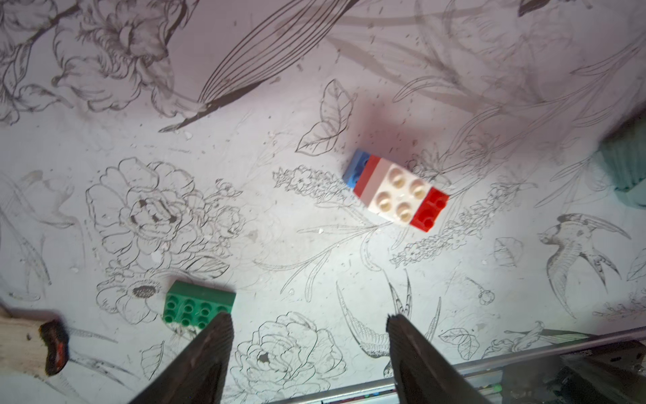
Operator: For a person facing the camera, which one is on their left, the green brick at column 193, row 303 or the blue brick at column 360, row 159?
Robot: the blue brick
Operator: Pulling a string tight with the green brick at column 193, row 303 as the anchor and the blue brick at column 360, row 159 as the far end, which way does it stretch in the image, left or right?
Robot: right
